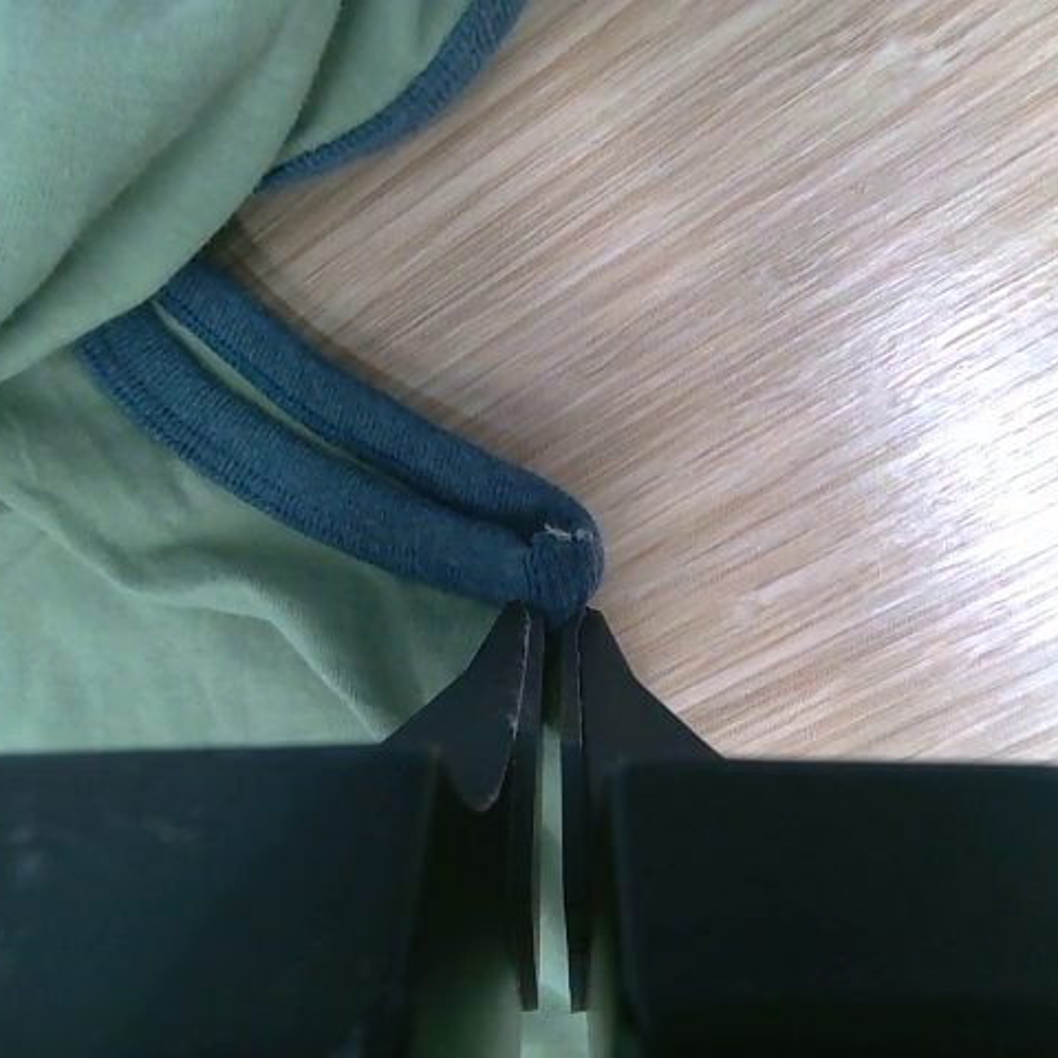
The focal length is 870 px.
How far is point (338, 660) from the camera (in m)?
0.165
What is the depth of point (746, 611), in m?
0.165
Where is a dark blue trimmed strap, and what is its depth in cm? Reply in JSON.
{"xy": [459, 519], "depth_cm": 16.0}
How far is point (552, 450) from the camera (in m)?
0.166
